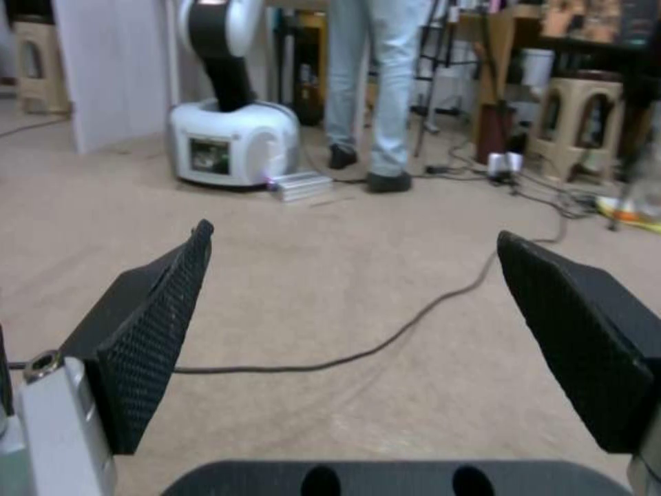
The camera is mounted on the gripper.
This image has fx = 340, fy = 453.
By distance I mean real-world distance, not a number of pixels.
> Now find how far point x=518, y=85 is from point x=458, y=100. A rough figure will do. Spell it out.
sixty-four centimetres
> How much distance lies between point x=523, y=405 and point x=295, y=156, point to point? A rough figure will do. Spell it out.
one hundred seven centimetres
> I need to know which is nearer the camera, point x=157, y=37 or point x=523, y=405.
point x=523, y=405
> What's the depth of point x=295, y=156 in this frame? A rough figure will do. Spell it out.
one hundred thirty-nine centimetres
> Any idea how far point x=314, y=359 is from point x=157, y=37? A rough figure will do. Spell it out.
one hundred seventy-eight centimetres
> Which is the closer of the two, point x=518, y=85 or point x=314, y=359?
point x=314, y=359
